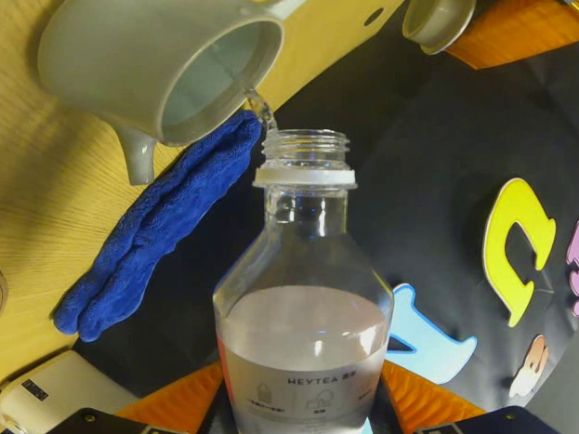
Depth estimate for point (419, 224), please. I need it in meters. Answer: About 0.465 meters.
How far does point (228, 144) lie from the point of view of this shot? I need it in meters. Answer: That's 0.302 meters.
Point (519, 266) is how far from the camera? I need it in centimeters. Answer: Its depth is about 51.0 centimeters.
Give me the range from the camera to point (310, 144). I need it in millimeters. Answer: It's roughly 86 millimeters from the lens.
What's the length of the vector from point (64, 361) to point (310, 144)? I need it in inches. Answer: About 16.3 inches apart.
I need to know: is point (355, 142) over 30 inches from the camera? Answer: No.
